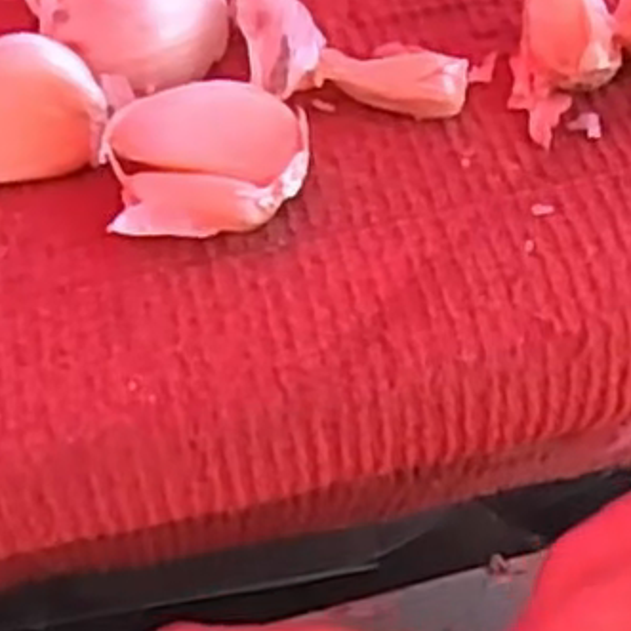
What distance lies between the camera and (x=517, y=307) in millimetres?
189

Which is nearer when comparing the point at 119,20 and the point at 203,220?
the point at 203,220

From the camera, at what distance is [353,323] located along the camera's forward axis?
0.188 meters

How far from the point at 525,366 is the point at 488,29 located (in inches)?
2.97

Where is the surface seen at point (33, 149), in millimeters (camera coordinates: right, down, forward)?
(-47, -27, 206)

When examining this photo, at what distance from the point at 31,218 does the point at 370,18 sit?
7.7 cm

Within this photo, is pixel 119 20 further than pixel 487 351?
Yes

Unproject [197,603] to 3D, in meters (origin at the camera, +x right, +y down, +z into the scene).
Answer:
(-0.063, 0.155, 0.651)

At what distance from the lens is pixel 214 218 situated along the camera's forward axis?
191 mm

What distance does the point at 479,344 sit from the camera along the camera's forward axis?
188 millimetres

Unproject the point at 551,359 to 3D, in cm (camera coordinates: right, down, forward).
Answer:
(3.8, 0.7, 19.0)

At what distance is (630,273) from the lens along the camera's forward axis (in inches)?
7.58

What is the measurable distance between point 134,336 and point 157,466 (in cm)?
2.0

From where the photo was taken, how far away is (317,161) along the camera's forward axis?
21.0 cm

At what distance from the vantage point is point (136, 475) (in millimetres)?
186

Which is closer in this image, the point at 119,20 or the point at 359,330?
the point at 359,330

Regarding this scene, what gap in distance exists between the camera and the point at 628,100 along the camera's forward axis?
0.708 feet

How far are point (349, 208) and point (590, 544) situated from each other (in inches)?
2.66

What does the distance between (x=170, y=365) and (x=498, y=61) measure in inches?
3.37

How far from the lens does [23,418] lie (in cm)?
18.2

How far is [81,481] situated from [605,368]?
0.084 meters
